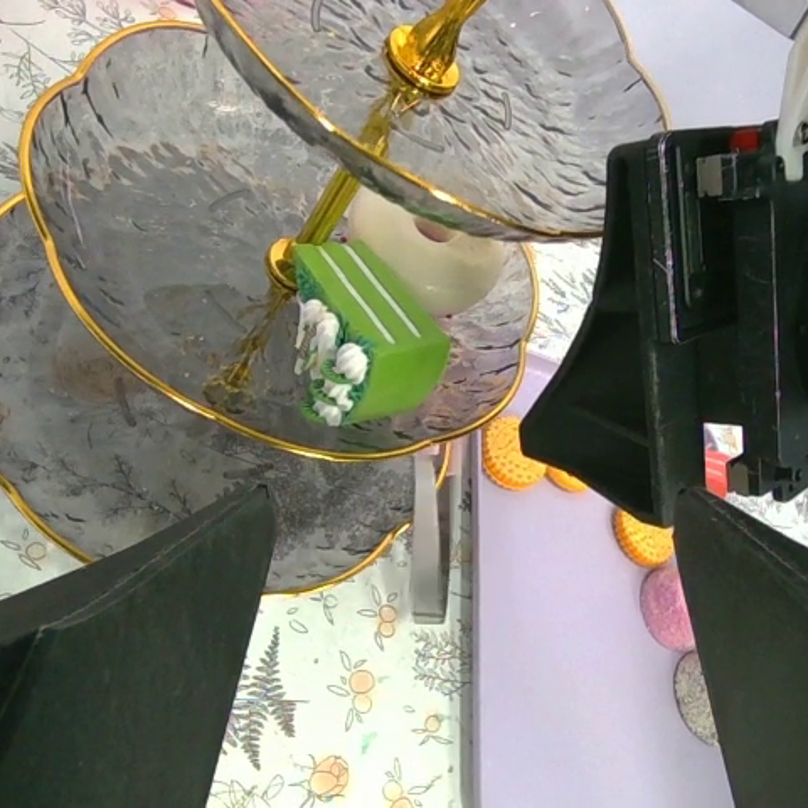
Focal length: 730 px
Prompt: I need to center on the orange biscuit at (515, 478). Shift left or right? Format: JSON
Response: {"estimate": "right"}

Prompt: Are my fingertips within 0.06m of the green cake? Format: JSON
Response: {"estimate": false}

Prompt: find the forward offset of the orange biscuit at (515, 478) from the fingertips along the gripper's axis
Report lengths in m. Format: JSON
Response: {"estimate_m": 0.173}

